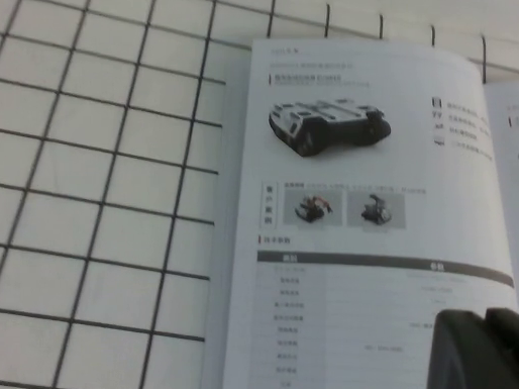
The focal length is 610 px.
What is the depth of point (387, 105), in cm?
46.4
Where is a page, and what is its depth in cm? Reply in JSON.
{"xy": [371, 221], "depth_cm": 41.6}
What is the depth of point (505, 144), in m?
0.48
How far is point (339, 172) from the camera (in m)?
0.43
